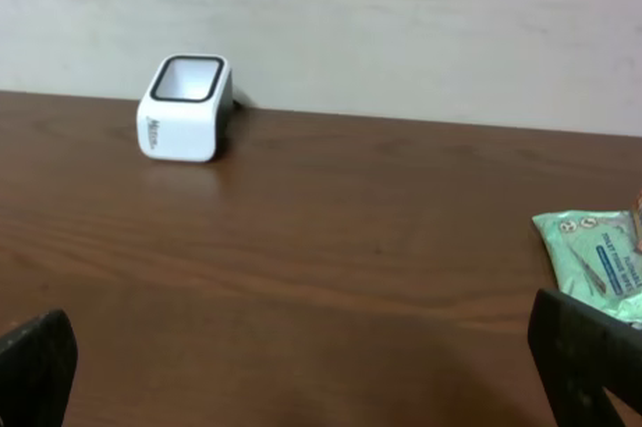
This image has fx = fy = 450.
How far does the hand need to go straight ahead to be even with the green packet located at x=607, y=274?
Options: 18.8 cm | 11.7 cm | 48.6 cm | 30.2 cm

18.8 cm

For alignment with the green packet located at x=607, y=274, what lateral step should the arm take?
Options: right: 22.3 cm | left: 22.3 cm

right: 22.3 cm

